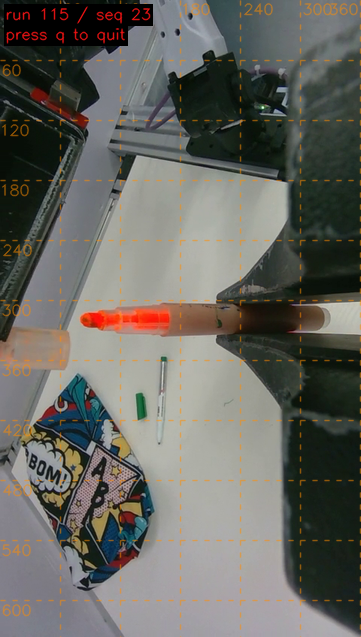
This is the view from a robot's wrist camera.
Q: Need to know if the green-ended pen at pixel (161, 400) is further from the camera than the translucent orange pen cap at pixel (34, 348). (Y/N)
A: Y
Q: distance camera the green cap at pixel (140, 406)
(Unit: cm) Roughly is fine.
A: 51 centimetres.
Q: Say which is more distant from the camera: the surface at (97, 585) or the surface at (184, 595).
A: I think the surface at (97, 585).
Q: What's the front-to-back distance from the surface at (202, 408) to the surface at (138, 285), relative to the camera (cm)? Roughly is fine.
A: 10 centimetres, approximately.
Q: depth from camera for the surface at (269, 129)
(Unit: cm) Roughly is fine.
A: It's roughly 45 centimetres from the lens.
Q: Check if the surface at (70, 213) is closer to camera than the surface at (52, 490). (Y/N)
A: N
